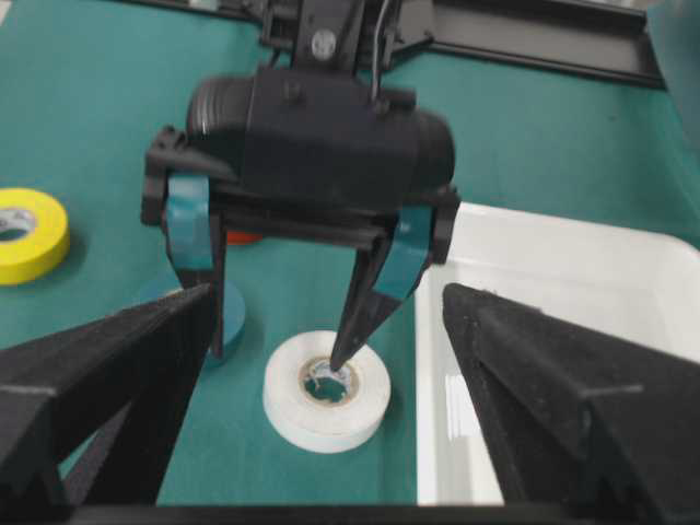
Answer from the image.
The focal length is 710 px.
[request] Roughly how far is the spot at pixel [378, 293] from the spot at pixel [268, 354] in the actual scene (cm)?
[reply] 16.1 cm.
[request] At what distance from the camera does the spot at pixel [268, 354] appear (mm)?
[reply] 439 mm.
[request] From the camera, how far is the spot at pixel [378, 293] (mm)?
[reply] 297 mm.
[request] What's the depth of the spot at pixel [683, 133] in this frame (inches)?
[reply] 27.5 in.
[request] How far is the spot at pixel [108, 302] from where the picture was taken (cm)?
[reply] 44.9 cm.
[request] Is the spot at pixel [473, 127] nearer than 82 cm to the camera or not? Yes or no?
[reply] Yes.
